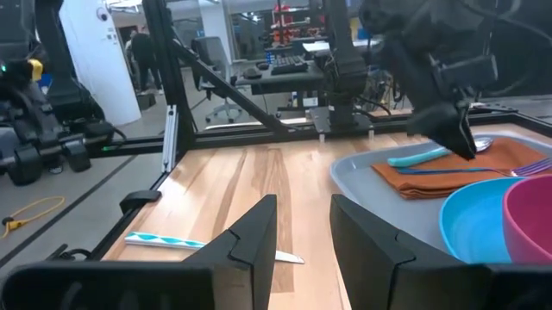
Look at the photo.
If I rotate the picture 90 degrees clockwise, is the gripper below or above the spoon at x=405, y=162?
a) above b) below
a
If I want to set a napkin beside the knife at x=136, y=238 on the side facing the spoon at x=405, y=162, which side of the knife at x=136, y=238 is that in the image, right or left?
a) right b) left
a
